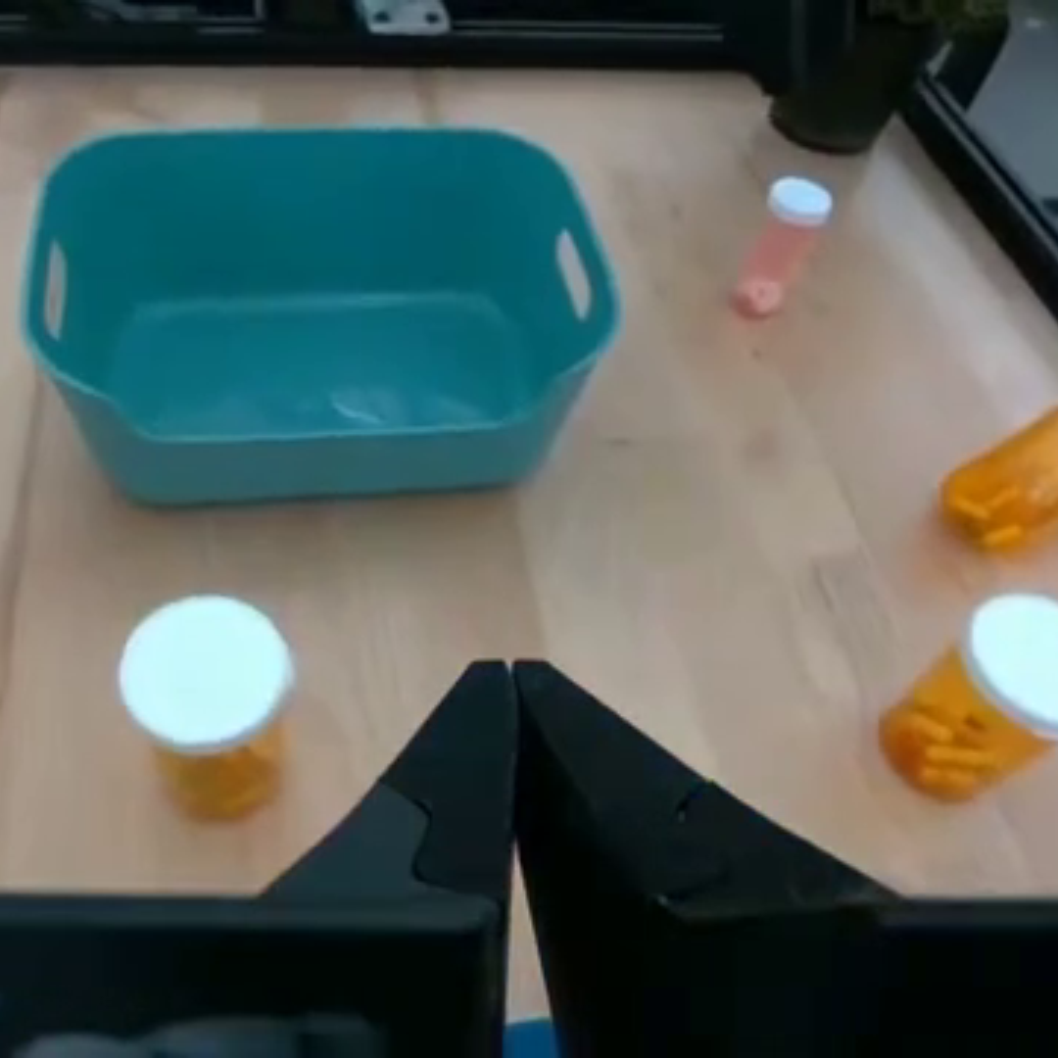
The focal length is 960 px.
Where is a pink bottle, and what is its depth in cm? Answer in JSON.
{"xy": [797, 195], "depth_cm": 41.7}
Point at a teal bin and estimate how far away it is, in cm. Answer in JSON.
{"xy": [321, 321], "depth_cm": 43.1}
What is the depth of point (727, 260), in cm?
48.4
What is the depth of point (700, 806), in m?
0.070
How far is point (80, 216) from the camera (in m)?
0.371
